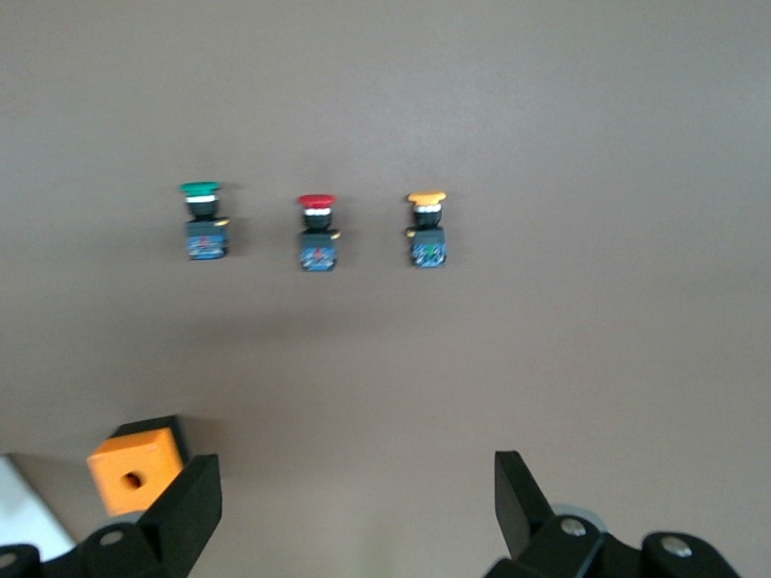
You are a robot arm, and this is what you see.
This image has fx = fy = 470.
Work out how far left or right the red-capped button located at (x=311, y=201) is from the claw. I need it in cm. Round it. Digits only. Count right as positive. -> -6
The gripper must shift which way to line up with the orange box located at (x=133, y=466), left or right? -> left
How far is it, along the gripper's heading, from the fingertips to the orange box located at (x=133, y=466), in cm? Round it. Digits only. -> 32
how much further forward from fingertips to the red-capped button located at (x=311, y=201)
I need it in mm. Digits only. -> 327
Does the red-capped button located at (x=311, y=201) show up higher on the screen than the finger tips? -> yes
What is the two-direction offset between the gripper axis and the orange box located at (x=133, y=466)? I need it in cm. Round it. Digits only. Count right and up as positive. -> -26, -17
